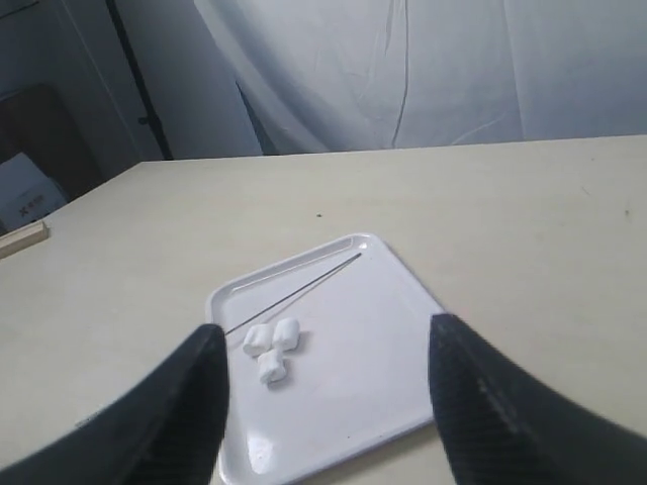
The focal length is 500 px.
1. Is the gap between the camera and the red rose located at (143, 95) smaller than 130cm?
No red rose visible
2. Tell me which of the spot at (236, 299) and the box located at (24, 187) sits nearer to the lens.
spot at (236, 299)
